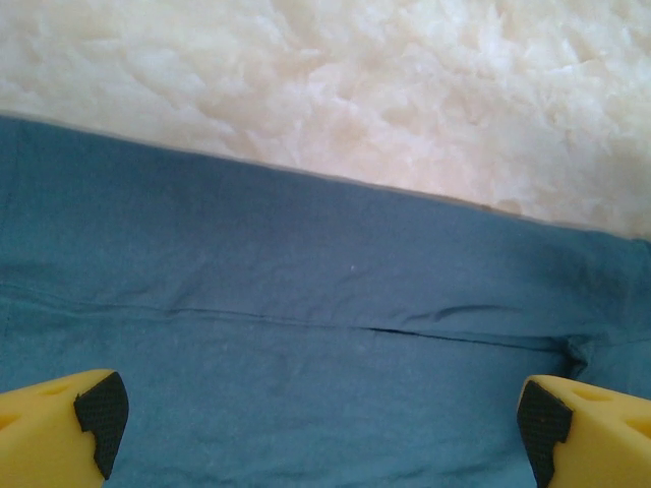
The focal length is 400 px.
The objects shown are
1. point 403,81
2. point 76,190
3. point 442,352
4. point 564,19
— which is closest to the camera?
point 76,190

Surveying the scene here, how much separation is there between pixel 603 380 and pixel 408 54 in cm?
29.7

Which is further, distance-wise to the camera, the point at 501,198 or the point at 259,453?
the point at 501,198

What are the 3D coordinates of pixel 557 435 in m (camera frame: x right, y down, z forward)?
(0.049, 0.038, 0.081)

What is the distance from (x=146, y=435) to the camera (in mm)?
213

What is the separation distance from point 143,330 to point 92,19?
0.186 metres

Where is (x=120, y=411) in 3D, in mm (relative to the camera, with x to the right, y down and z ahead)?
(-47, 39, 94)

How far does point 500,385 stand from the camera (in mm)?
288

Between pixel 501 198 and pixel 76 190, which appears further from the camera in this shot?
pixel 501 198

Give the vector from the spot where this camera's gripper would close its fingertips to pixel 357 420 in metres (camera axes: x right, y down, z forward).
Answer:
(0.024, 0.076, 0.159)

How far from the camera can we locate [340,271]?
0.263 metres

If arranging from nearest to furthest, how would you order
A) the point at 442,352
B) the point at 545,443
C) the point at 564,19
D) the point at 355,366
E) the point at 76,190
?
the point at 545,443
the point at 76,190
the point at 355,366
the point at 442,352
the point at 564,19

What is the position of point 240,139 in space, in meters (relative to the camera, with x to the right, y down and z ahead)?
(-0.050, -0.068, 0.254)

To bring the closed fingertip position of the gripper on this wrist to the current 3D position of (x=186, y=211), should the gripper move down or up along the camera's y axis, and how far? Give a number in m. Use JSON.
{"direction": "up", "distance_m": 0.055}

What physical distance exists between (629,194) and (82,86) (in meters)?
0.446

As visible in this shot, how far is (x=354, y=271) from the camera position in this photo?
0.266m

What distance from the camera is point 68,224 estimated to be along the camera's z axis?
0.215 meters

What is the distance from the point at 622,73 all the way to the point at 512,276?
0.828 feet

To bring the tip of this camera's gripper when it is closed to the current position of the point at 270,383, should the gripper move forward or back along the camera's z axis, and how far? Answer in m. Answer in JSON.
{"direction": "forward", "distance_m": 0.145}

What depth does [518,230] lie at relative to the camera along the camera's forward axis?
1.025 feet

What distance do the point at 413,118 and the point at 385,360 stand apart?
17.7cm

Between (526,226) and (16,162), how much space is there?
34.3 cm

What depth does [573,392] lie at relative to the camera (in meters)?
0.080

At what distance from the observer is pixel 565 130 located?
0.349 meters

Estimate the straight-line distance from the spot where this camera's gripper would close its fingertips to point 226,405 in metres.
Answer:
0.155

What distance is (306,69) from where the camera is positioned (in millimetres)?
276

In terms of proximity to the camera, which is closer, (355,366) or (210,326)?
(210,326)
